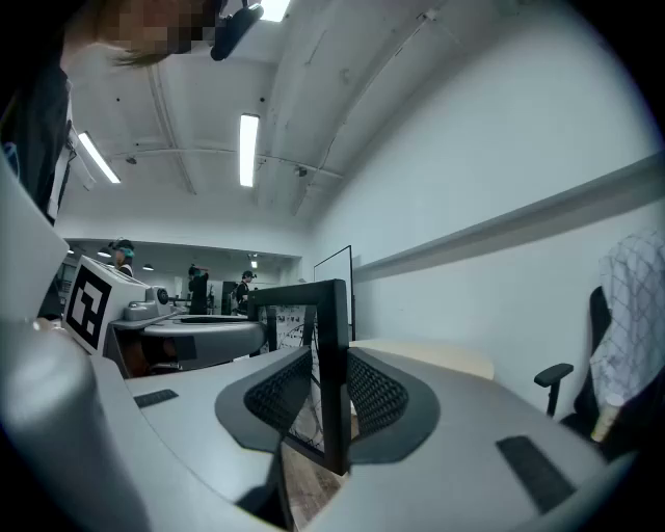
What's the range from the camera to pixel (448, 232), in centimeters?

Looks like 88.1 centimeters.

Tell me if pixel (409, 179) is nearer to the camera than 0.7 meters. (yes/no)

no

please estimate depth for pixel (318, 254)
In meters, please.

3.174 meters or so.

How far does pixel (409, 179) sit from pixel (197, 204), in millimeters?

Somewhere around 4167 millimeters.

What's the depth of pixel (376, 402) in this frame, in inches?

Close to 2.6 inches.

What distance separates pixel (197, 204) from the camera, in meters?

It's about 2.844 meters away.

